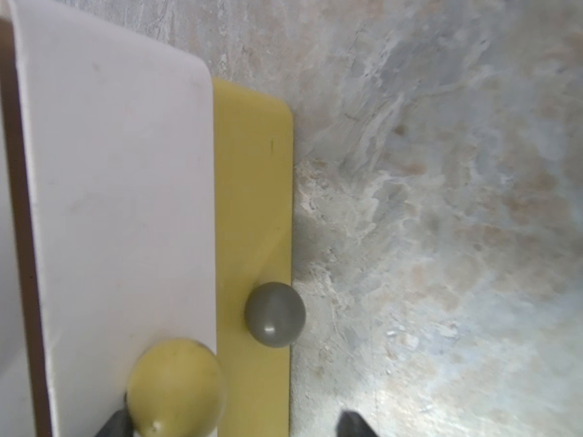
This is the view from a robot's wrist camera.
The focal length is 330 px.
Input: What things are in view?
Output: A white panel, a yellow panel, a yellow knob, a grey knob, dark gripper tips and a mottled grey surface.
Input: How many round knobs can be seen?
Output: Two
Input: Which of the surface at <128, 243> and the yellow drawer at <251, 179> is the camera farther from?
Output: yellow drawer at <251, 179>
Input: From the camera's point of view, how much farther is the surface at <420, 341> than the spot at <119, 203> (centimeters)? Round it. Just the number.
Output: 7
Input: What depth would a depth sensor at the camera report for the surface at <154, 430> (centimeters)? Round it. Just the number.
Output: 8
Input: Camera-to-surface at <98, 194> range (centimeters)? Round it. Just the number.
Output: 8
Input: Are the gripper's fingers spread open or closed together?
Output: Spread open
